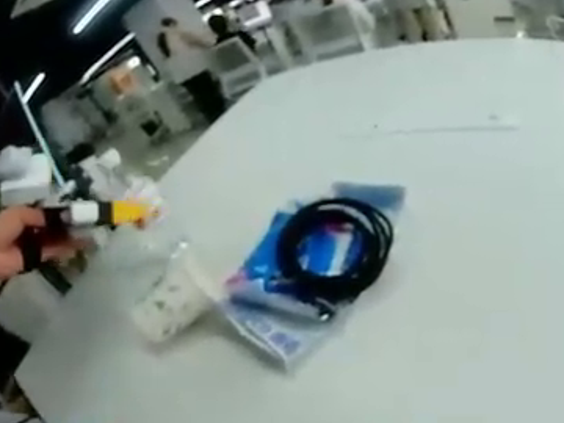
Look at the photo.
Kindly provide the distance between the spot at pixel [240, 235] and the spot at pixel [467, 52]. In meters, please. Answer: I get 0.756 meters.
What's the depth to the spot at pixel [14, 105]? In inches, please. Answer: Its depth is about 18.2 inches.
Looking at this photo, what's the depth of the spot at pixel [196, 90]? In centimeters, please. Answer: Estimated at 315.2 centimeters.
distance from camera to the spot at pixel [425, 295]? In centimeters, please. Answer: 25.5 centimeters or so.
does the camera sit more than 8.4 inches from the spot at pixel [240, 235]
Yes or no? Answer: yes
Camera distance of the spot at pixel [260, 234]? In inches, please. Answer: The camera is 16.3 inches from the spot at pixel [260, 234].
